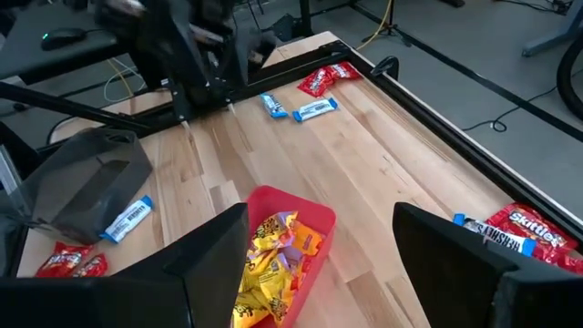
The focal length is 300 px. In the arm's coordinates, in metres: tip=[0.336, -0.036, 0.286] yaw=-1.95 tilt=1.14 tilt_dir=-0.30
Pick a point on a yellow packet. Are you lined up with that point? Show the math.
Yellow packet: pixel (271, 237)
Spot straight below the gripper: below the image
Gap right in the image ≈ -0.084 m
Gap up in the image ≈ 0.137 m
Image right, in the arm's axes = (cos(yaw), sin(yaw)) = (cos(-1.95), sin(-1.95)) = (-0.370, -0.929)
Image up, in the arm's axes = (-sin(yaw), cos(yaw)) = (0.929, -0.370)
Move = gap right × image right + gap up × image up = -0.084 × (-0.370, -0.929) + 0.137 × (0.929, -0.370) = (0.158, 0.027) m
New position = tip + move = (0.336, -0.036) + (0.158, 0.027) = (0.494, -0.009) m
Length of the move = √(0.158² + 0.027²) = 0.160 m
Lined up (within 0.02 m)? 0.160 ≥ 0.02, so no
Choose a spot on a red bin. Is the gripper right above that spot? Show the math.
Red bin: pixel (270, 200)
Spot straight below the gripper: below the image
Gap right in the image ≈ -0.091 m
Gap up in the image ≈ 0.199 m
Image right, in the arm's axes = (cos(yaw), sin(yaw)) = (cos(-1.95), sin(-1.95)) = (-0.370, -0.929)
Image up, in the arm's axes = (-sin(yaw), cos(yaw)) = (0.929, -0.370)
Move = gap right × image right + gap up × image up = -0.091 × (-0.370, -0.929) + 0.199 × (0.929, -0.370) = (0.219, 0.011) m
New position = tip + move = (0.336, -0.036) + (0.219, 0.011) = (0.555, -0.025) m
Length of the move = √(0.219² + 0.011²) = 0.219 m
Lined up (within 0.02 m)? 0.219 ≥ 0.02, so no
